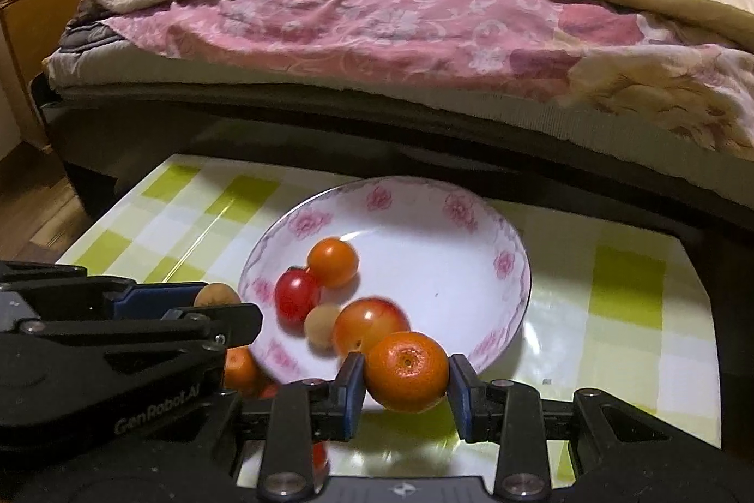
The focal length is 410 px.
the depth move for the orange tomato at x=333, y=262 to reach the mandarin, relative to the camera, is closer
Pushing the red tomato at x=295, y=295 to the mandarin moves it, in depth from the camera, closer
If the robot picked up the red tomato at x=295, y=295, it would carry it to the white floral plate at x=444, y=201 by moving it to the right in the frame.
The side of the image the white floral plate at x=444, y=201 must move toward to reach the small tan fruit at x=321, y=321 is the left.
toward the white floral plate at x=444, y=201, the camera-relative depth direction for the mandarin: farther
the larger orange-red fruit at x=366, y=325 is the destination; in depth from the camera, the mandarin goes farther
